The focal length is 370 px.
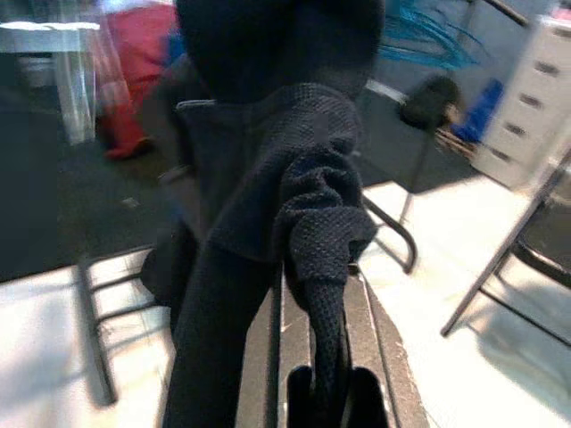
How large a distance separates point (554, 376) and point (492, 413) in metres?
0.24

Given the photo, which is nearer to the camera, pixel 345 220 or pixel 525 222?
pixel 345 220

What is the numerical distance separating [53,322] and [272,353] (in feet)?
3.43

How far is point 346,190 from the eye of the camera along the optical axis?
0.294 feet

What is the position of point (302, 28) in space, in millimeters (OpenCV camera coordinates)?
(4, -61, 120)

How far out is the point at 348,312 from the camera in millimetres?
71

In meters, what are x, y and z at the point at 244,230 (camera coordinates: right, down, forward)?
(-0.012, 0.005, 0.100)

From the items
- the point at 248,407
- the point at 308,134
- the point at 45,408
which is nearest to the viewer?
the point at 248,407

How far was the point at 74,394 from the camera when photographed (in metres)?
0.78

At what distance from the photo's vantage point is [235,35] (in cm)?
12.7

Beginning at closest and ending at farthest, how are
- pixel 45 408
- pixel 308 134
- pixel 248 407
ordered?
1. pixel 248 407
2. pixel 308 134
3. pixel 45 408

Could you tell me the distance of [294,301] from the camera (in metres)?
0.07

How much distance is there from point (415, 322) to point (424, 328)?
1.11 inches

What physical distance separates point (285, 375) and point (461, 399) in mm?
985

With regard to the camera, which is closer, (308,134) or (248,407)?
(248,407)

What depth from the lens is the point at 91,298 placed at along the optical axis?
903 millimetres

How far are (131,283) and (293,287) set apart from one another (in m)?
1.05

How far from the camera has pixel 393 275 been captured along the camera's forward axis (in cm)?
115.8

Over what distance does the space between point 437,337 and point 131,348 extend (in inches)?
31.33

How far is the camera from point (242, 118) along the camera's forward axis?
14.1cm

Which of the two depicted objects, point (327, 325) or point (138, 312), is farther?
point (138, 312)

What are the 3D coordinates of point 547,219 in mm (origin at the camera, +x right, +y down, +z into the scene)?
(636, 21, 882)

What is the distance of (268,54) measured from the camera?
5.05 inches
